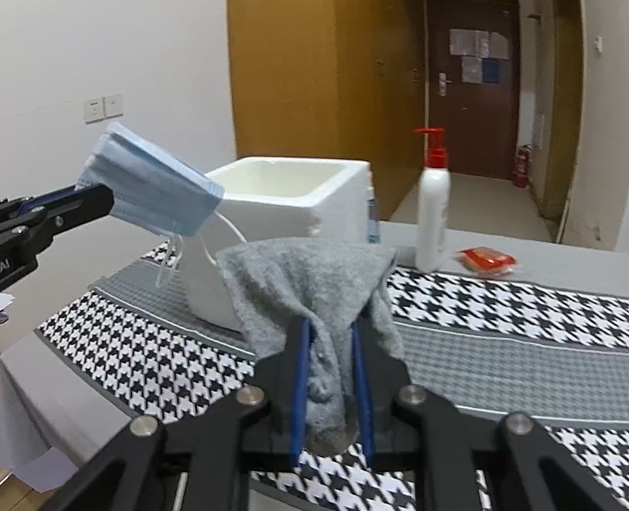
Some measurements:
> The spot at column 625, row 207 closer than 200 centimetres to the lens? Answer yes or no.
Yes
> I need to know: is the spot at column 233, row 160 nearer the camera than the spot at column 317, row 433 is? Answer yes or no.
No
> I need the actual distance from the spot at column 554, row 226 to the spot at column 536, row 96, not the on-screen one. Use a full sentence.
Measured point to point, the spot at column 554, row 226 and the spot at column 536, row 96 are 148 centimetres apart.
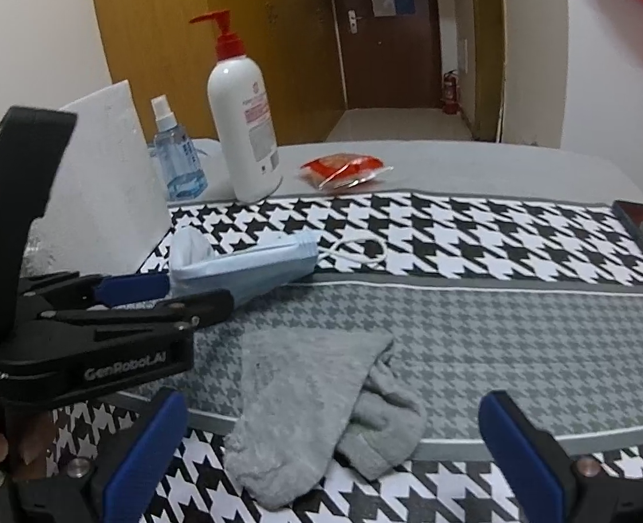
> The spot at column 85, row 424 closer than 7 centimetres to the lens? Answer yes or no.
No
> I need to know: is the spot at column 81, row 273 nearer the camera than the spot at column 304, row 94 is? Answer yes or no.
Yes
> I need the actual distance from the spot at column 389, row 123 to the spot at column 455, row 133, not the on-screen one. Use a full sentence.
Measured point to point, the spot at column 389, row 123 and the spot at column 455, row 133 are 64 centimetres apart.
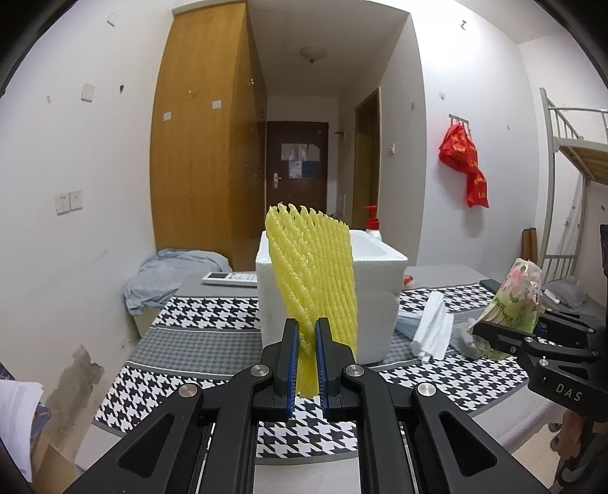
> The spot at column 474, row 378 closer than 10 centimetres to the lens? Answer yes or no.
No
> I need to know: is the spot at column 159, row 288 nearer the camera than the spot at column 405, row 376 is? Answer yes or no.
No
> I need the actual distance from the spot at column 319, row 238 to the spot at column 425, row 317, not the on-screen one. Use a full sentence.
Measured point to point, the spot at column 319, row 238 and the spot at column 425, row 317 are 28 centimetres apart.
